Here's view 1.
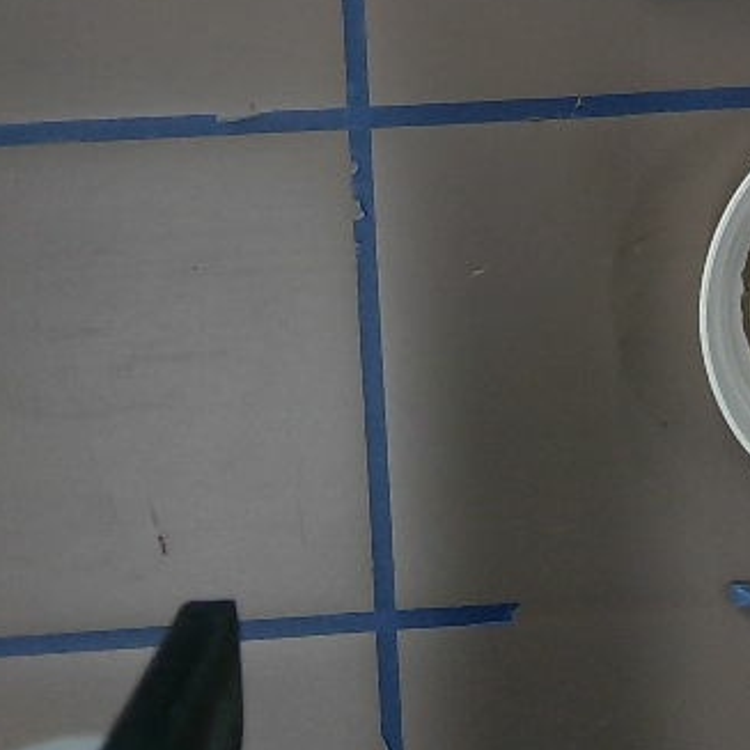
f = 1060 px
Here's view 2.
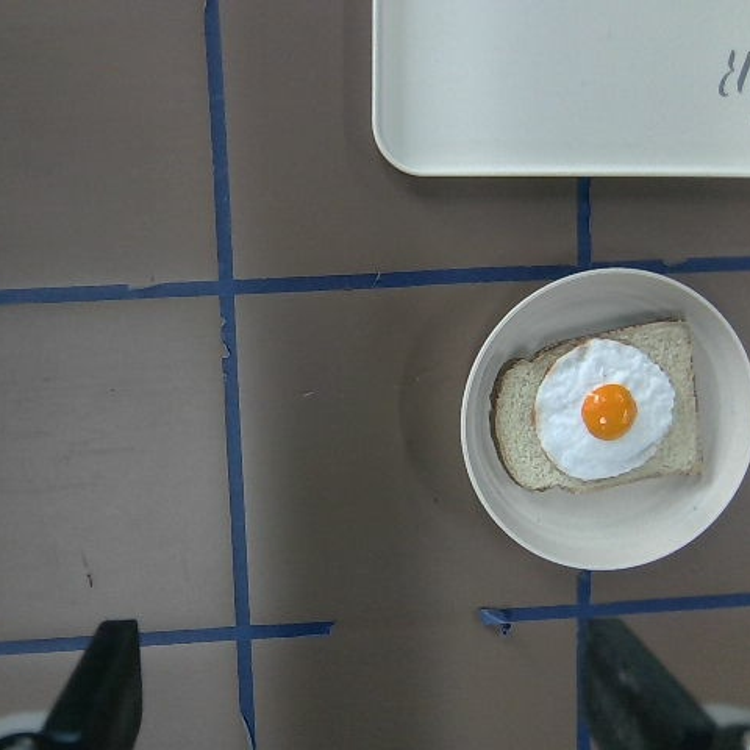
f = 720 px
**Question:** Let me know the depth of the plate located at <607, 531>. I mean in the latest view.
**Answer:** 49.6 cm

